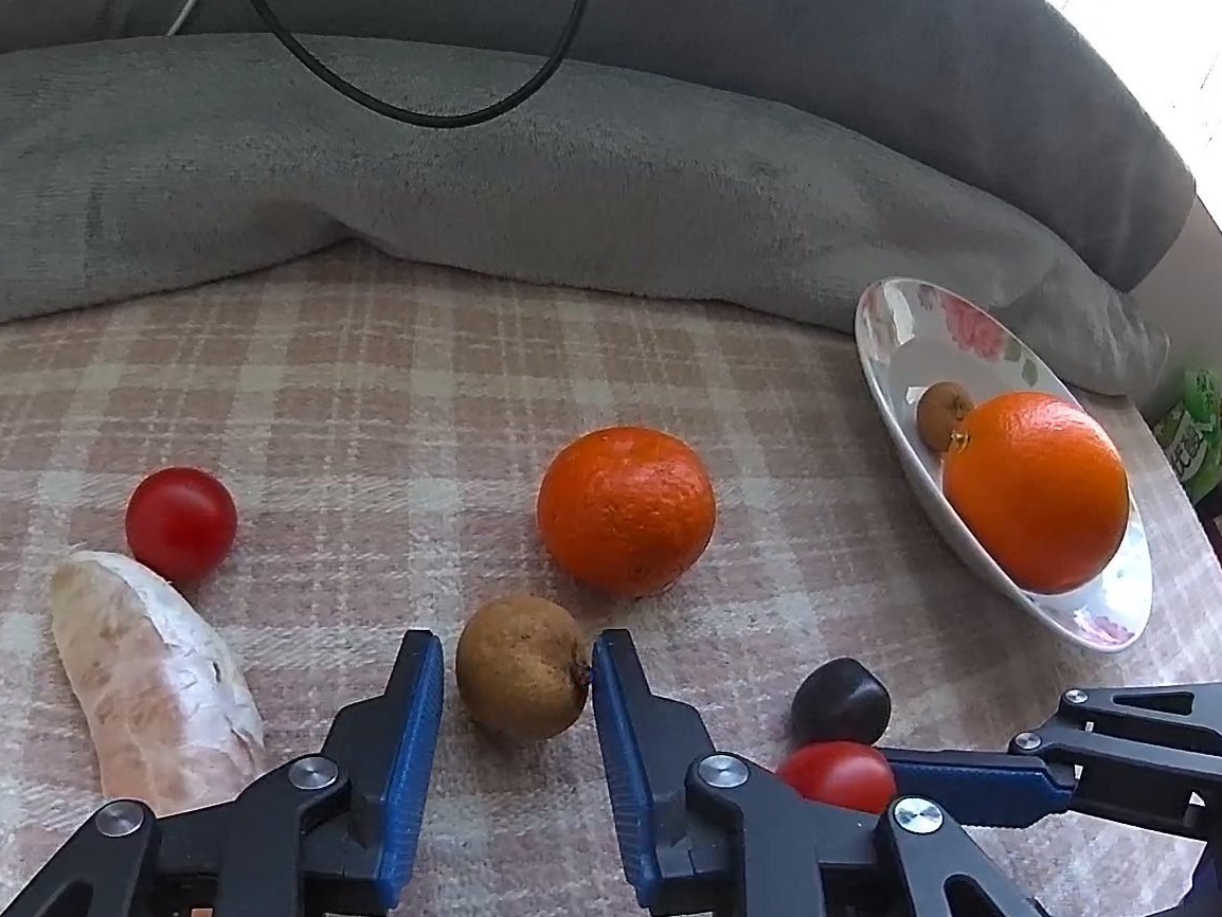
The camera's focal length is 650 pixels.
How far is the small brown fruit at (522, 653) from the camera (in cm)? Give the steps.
Physical size ≈ 2.9 cm
Opposite edges: (522, 592), (522, 742)
Apparent size = 742 − 592 = 150 px
Distance from the camera = focal length × physical size ÷ apparent size = 650 × 2.9 ÷ 150 = 12.6 cm
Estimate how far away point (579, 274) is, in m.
0.219
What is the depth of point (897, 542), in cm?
19.2
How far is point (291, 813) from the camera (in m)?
0.069
